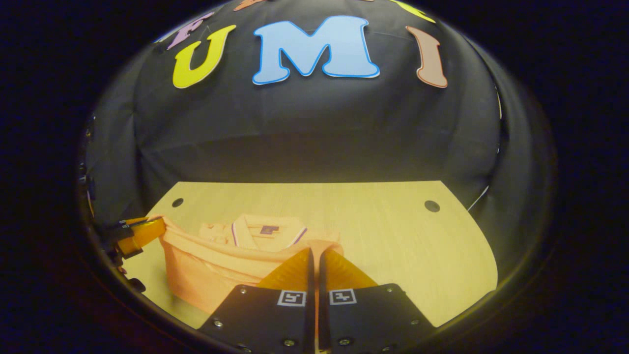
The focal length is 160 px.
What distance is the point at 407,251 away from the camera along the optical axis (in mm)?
256

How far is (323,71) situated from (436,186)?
1.870ft

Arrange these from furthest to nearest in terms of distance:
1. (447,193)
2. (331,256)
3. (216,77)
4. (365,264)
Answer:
(447,193)
(216,77)
(365,264)
(331,256)

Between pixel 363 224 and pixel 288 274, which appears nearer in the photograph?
pixel 288 274

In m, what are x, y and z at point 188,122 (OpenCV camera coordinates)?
(-0.461, -0.243, 0.388)

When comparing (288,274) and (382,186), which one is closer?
(288,274)

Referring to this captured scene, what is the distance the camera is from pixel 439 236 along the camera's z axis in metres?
0.27

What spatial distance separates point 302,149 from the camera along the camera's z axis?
448 mm

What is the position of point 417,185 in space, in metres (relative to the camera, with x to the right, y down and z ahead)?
(0.360, 0.018, 0.472)

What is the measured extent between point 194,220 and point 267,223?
23.6cm

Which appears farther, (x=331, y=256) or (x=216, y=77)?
(x=216, y=77)

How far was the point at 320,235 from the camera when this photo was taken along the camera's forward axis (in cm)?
32.0

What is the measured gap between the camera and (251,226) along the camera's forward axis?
13.04 inches

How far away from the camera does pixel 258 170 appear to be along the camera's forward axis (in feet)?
1.61

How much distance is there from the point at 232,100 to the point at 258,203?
0.36 m

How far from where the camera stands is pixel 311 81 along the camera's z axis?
338 millimetres

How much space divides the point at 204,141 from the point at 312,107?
0.39 m

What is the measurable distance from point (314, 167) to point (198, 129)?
0.44 meters

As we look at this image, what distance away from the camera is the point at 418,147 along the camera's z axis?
0.42m

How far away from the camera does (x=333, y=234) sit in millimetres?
321

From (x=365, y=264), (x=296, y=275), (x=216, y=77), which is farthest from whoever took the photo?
(x=216, y=77)

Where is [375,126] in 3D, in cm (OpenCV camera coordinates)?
(17.2, -17.7, 40.1)

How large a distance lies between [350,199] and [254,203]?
0.27 metres
